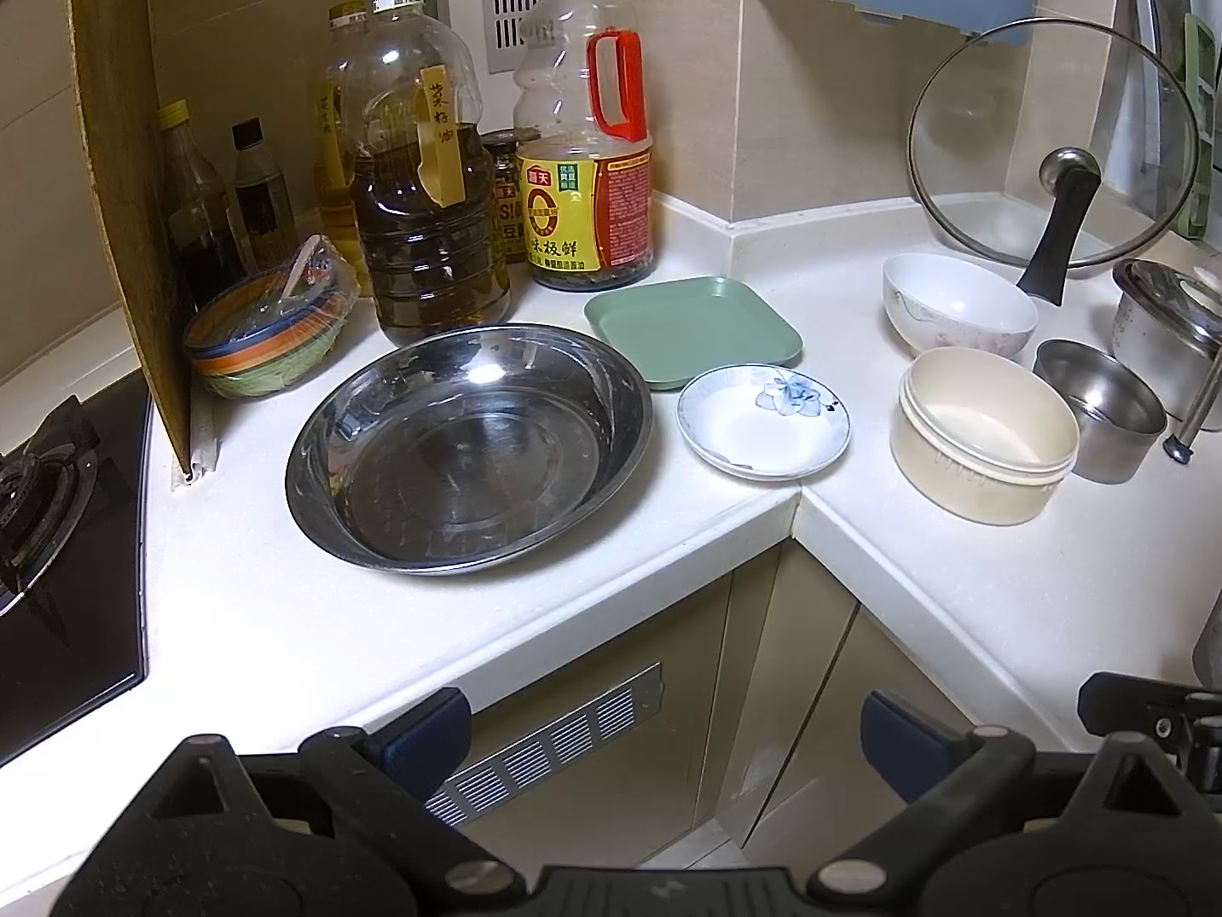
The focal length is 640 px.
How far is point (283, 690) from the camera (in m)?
0.262
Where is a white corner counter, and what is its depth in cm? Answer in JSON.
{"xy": [980, 580], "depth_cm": 30.9}
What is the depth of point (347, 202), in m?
0.444
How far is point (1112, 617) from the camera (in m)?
0.292
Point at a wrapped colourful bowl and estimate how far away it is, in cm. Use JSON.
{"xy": [270, 327], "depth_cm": 37.2}
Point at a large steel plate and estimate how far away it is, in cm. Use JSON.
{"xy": [466, 443], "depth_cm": 36.6}
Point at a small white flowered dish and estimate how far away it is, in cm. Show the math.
Location: (763, 419)
Opposite edges: (676, 407), (850, 439)
Apparent size = sqrt((850 - 676)^2 + (439 - 407)^2) = 177 px
True size ≈ 10.3 cm
Depth = focal length * true size / apparent size = 640 * 10.3 / 177 = 37.2 cm
